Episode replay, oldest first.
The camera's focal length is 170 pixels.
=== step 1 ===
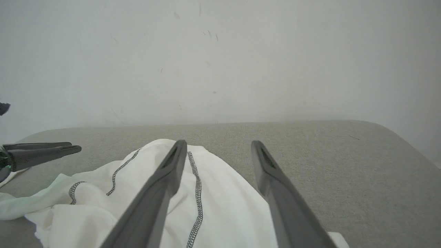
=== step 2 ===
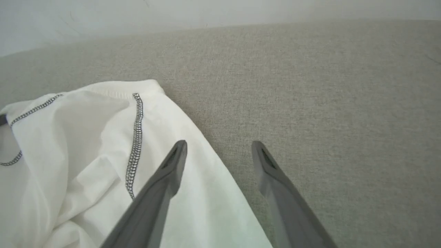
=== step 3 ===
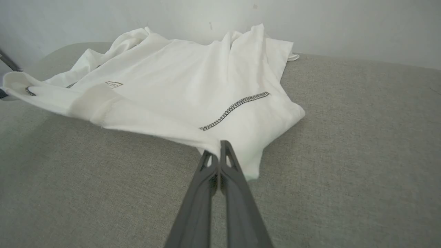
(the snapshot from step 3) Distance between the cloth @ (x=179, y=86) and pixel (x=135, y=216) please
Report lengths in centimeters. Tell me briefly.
Measured in 3D, the distance from the cloth @ (x=179, y=86) to pixel (x=135, y=216) is 17.8 cm.

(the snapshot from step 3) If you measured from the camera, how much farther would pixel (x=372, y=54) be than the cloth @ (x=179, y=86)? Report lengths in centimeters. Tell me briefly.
The depth of pixel (x=372, y=54) exceeds that of the cloth @ (x=179, y=86) by 14.1 cm.

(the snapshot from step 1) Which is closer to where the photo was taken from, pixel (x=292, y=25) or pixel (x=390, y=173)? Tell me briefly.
Of pixel (x=292, y=25) and pixel (x=390, y=173), the shallower in depth is pixel (x=390, y=173).

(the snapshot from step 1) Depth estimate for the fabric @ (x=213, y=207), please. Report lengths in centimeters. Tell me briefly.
From where the picture was taken, the fabric @ (x=213, y=207) is about 23.4 cm away.

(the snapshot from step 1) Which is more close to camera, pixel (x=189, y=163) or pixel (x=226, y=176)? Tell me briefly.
From the camera's viewpoint, the closer of pixel (x=189, y=163) and pixel (x=226, y=176) is pixel (x=226, y=176).

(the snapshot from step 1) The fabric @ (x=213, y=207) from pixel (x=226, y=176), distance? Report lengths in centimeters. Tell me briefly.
A straight line from the fabric @ (x=213, y=207) to pixel (x=226, y=176) would be 5.1 cm long.

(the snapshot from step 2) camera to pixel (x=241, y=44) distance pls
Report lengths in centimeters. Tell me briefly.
The depth of pixel (x=241, y=44) is 23.7 cm.

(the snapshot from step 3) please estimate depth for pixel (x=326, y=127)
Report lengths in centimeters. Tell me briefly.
Relative to the camera, pixel (x=326, y=127) sits at a depth of 20.4 cm.

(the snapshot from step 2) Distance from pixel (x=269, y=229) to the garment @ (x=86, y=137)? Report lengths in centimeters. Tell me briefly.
The real-world distance between the garment @ (x=86, y=137) and pixel (x=269, y=229) is approximately 19.7 cm.

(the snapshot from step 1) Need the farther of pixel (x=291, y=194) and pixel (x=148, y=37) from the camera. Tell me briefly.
Measured from the camera, the farther of pixel (x=291, y=194) and pixel (x=148, y=37) is pixel (x=148, y=37).

